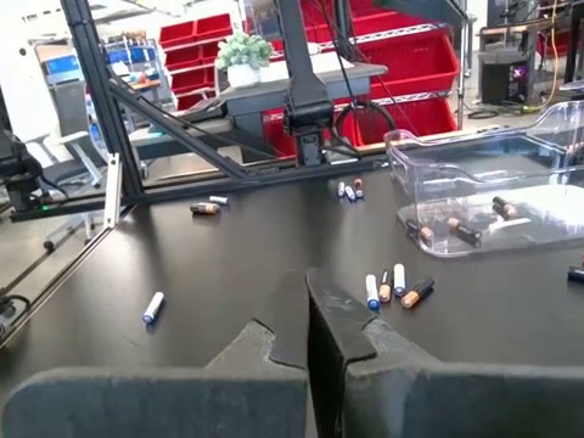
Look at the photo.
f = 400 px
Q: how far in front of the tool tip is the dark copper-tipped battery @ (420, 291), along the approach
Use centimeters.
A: 21.8 cm.
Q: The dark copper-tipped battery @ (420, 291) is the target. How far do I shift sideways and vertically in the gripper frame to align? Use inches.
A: Right by 5.3 in and down by 5.0 in.
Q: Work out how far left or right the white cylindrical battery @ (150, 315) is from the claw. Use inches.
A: Left by 4.8 in.
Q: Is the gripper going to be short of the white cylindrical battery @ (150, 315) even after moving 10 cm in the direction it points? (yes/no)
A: Yes.
